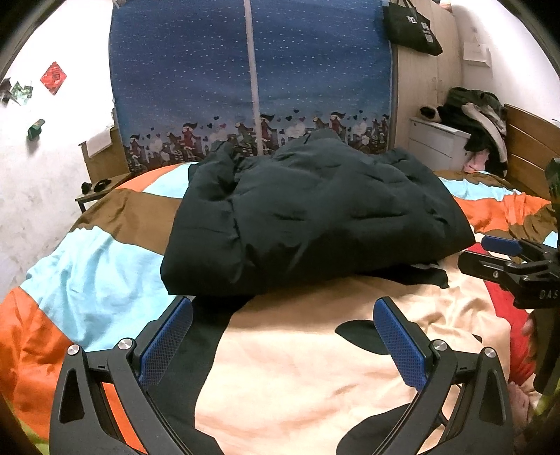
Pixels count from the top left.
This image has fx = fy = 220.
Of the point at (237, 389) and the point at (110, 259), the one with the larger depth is the point at (110, 259).
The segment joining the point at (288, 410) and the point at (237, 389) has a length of 5.5 cm.
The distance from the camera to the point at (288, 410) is 15.5 cm.
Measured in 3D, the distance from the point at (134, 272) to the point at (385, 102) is 137.1 cm.
